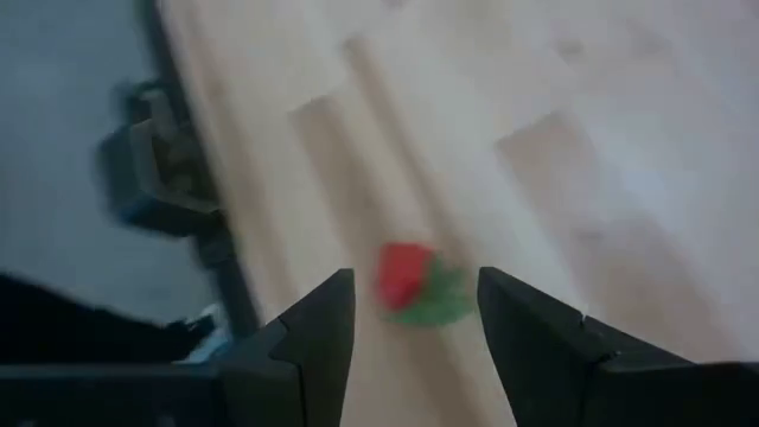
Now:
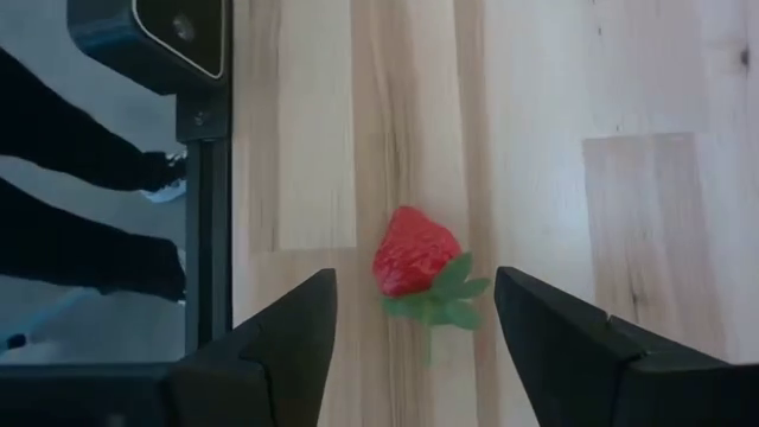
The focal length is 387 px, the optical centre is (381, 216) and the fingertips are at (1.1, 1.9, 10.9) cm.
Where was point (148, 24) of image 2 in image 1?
[159, 191]
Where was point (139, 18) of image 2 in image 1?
[152, 188]
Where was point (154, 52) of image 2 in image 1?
[168, 207]
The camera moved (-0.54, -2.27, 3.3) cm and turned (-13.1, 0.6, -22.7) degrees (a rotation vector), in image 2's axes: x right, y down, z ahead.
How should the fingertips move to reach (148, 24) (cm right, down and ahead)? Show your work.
In image 1: (159, 191)
Lens distortion: small
Corrected for the turn = (159, 191) rotated by (13.1, -0.6, 22.7) degrees = (185, 8)
Parallax in x = 185 − 148 = 37 px
Pixels from centre = 185 − 381 = -196 px
Depth = (focal length × move right − pixels from centre × move ahead) / parallax = (387 × (-0.54) − (-196) × 3.3) / 37 = (-208.98 − (-646.8)) / 37 = 437.82 / 37 = 11.8 cm
Right of the camera = (x − centre x) × depth / focal length = (148 − 381) × 11.8 / 387 = -7.1 cm
Down from the camera = (y − centre y) × depth / focal length = (24 − 216) × 11.8 / 387 = -5.9 cm
Offset = (right, down, depth) − fingertips = (-7.1, -5.9, 11.8) − (1.1, 1.9, 10.9) = (-8.2, -7.8, 0.9) cm
Is that point where the fingertips would close? no
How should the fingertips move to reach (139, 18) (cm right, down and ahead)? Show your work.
In image 1: (152, 188)
Lens distortion: small
Corrected for the turn = (152, 188) rotated by (13.1, -0.6, 22.7) degrees = (179, 1)
Parallax in x = 179 − 139 = 40 px
Pixels from centre = 179 − 381 = -202 px
Depth = (focal length × move right − pixels from centre × move ahead) / parallax = (387 × (-0.54) − (-202) × 3.3) / 40 = (-208.98 − (-666.6)) / 40 = 457.62 / 40 = 11.4 cm
Right of the camera = (x − centre x) × depth / focal length = (139 − 381) × 11.4 / 387 = -7.1 cm
Down from the camera = (y − centre y) × depth / focal length = (18 − 216) × 11.4 / 387 = -5.8 cm
Offset = (right, down, depth) − fingertips = (-7.1, -5.8, 11.4) − (1.1, 1.9, 10.9) = (-8.2, -7.7, 0.5) cm
Is that point where the fingertips would close? no
